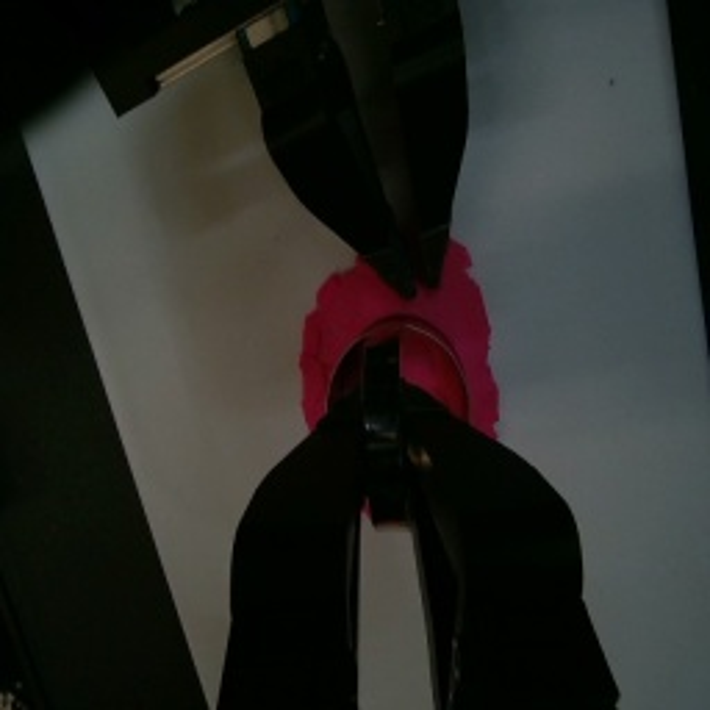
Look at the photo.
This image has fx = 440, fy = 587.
(1) How far is pixel (209, 453) from me, looking through this camera? I need it in millimetres.
Solution: About 217 mm
(2) From this vantage point, how far off is pixel (589, 231)? I need it in millimetres.
Solution: About 181 mm
(3) How far is pixel (20, 431) from where the picture was taken? I need it in millimetres.
Solution: About 230 mm
(4) How far is pixel (220, 531) from me, looking through this camera? I need it in millimetres.
Solution: About 222 mm
(5) What's the z-distance of pixel (156, 198) from the camera? I need it in millimetres.
Solution: About 201 mm
(6) Along the viewing direction, how far away is pixel (425, 306)? I need it in millimetres.
Solution: About 191 mm
(7) Estimate how far pixel (156, 198) lies from pixel (589, 231) in the physical scene. I need it in millimetres.
Solution: About 192 mm
